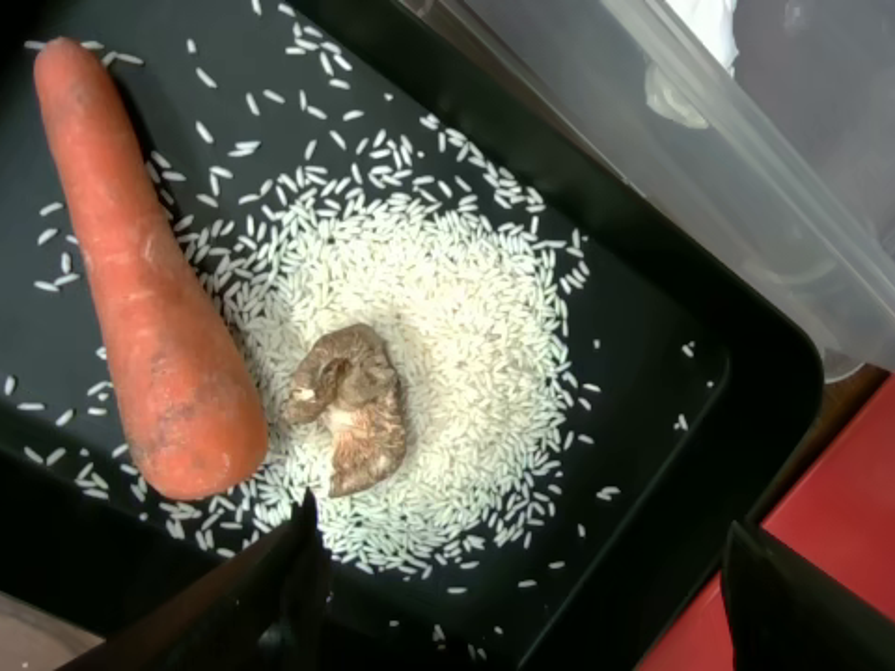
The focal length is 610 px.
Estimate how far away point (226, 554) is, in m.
0.204
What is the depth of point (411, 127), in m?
0.193
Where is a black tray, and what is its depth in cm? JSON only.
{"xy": [53, 547], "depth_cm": 17.3}
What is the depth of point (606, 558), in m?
0.230
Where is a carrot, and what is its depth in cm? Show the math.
Location: (191, 407)
Edge pixels: (88, 52), (214, 493)
Size in pixels = √((214 - 88)² + (493 - 52)²) = 459 px
Actual size ≈ 12.5 cm
Distance from the camera = focal length · actual size / size in pixels = 610 · 12.5 / 459 = 16.6 cm
